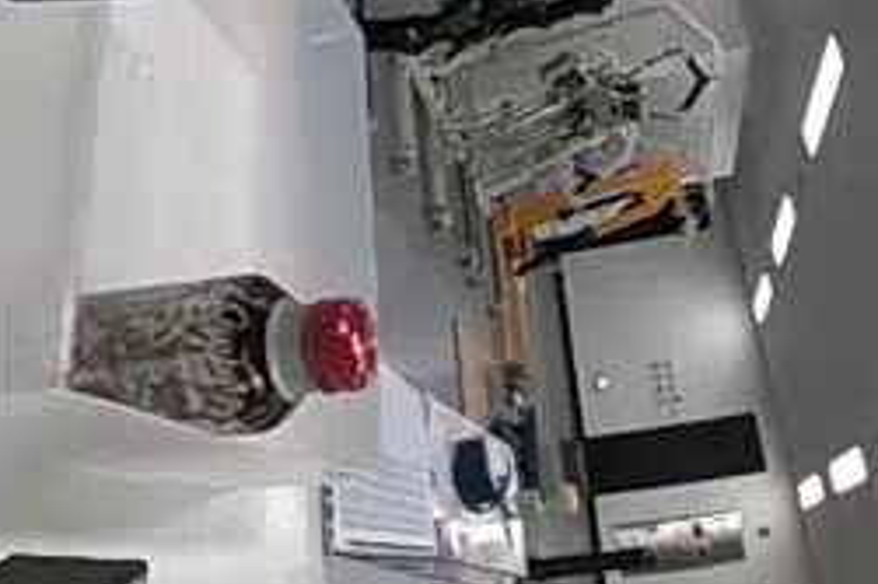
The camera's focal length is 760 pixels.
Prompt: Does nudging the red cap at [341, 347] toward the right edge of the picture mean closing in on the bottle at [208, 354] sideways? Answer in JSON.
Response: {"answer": "no"}

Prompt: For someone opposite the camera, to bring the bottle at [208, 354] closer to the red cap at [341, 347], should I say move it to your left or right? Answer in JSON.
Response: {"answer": "left"}

